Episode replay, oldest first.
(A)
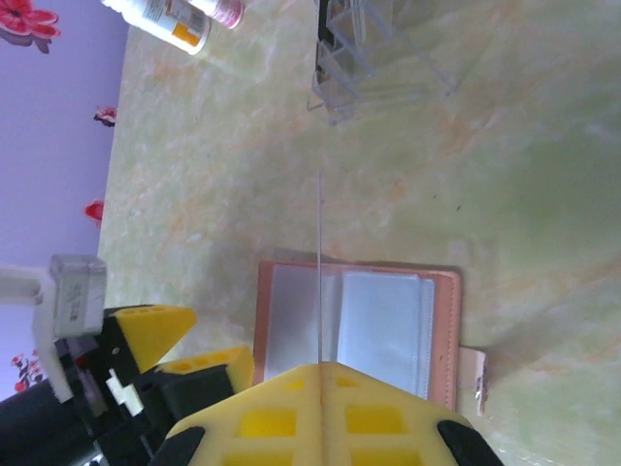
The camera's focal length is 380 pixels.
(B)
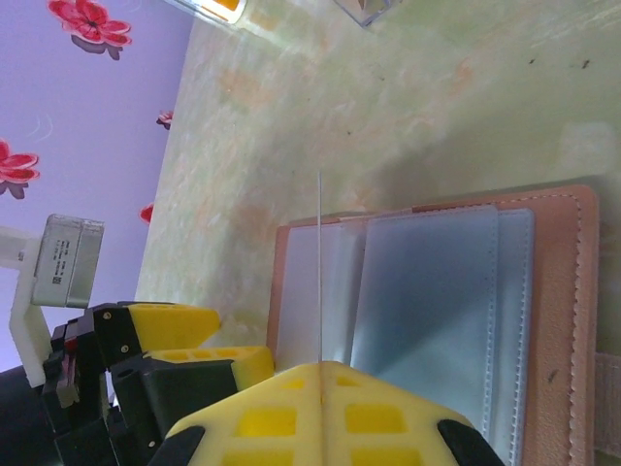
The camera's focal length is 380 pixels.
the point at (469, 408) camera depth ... 108 mm
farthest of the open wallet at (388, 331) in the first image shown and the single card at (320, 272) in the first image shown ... the single card
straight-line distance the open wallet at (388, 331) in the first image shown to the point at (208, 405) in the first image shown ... 115 mm
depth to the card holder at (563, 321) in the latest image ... 96 mm
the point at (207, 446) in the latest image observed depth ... 59 mm
